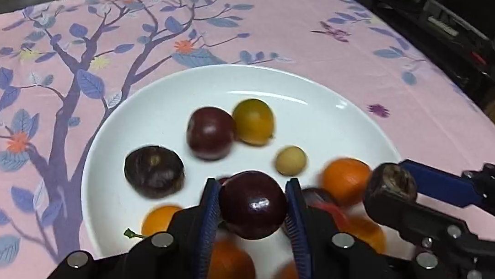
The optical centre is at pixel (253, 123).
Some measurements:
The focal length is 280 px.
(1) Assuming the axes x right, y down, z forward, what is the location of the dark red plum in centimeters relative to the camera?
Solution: (0.0, 3.4, 10.8)
